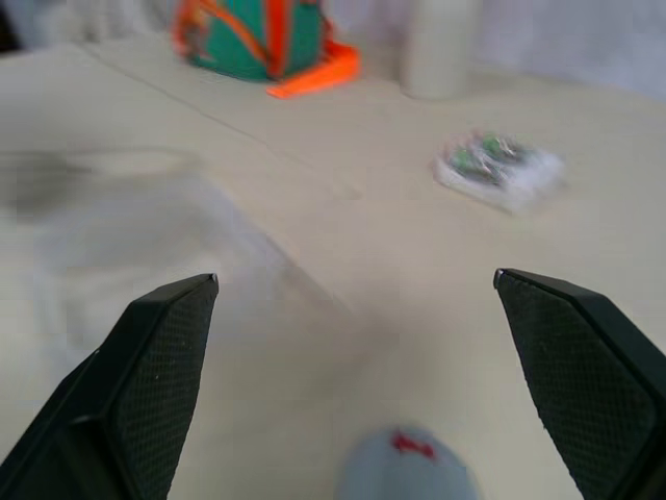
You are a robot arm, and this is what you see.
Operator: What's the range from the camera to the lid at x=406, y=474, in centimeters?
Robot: 15.8 centimeters
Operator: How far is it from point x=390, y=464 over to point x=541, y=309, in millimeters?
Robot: 109 millimeters
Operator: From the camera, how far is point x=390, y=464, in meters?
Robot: 0.162 meters
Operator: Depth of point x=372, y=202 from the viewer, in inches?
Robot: 12.7 inches
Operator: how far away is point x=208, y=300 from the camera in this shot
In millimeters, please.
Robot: 97 millimeters
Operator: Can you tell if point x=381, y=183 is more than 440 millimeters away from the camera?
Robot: no
